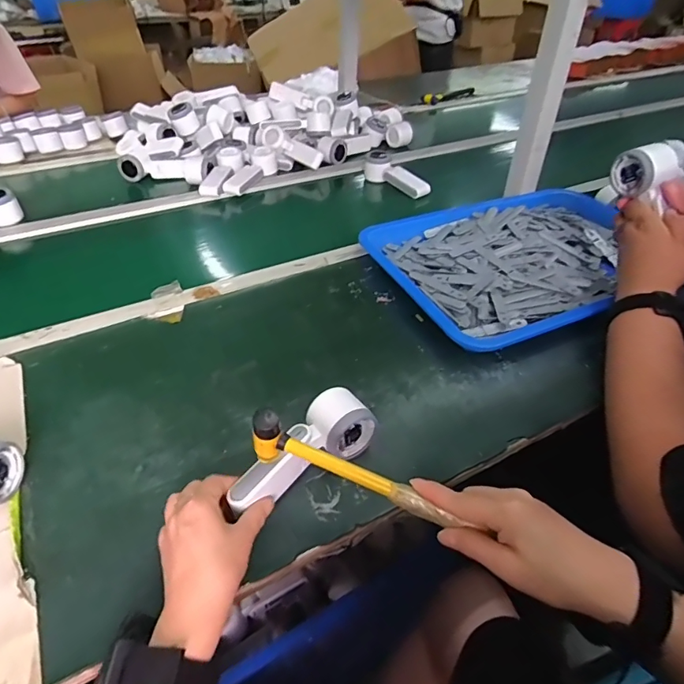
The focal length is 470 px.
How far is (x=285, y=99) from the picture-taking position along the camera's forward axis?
1154 mm

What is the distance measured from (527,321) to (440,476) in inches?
10.85

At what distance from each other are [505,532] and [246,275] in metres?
0.536

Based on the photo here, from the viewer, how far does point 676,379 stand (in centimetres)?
50.1

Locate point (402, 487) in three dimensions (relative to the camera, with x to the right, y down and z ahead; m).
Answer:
(0.049, 0.119, 0.389)

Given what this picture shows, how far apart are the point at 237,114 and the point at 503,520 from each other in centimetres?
116.1

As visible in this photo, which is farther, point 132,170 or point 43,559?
point 132,170

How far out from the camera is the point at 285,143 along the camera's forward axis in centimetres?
108.5

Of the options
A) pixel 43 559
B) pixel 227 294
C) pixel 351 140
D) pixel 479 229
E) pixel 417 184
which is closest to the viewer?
pixel 43 559

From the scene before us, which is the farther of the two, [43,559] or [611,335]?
[611,335]

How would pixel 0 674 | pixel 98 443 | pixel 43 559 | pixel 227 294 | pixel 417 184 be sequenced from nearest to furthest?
pixel 0 674 < pixel 43 559 < pixel 98 443 < pixel 227 294 < pixel 417 184

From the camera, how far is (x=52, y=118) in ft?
4.220

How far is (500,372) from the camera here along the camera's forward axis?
0.595 metres

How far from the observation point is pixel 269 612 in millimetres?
737

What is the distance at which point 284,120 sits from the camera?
3.716 ft

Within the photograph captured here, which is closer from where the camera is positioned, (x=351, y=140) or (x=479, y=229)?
(x=479, y=229)

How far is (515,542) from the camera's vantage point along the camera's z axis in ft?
1.095

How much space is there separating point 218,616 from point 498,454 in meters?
0.320

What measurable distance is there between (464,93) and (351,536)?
170.3 centimetres

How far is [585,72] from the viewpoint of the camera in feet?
6.715

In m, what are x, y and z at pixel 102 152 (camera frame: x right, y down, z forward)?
(-0.600, -0.474, 1.146)

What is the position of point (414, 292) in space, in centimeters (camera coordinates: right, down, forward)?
(10.1, -7.0, 66.6)

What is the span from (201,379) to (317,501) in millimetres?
221
